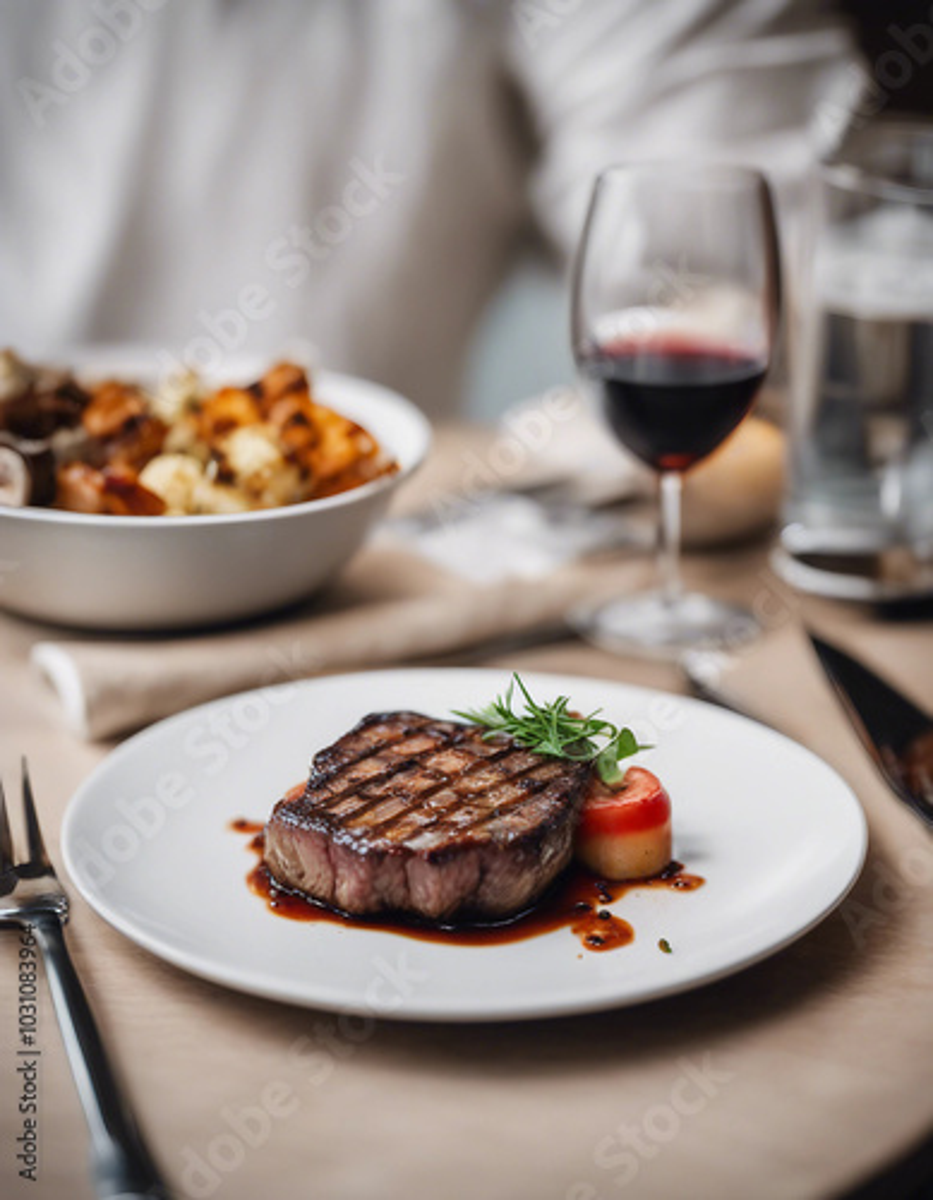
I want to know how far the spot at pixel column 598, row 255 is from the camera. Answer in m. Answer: ~0.912 m
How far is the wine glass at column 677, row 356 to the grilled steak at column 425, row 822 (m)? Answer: ~0.318 m
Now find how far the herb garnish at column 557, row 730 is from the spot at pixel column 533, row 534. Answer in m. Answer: ~0.341 m
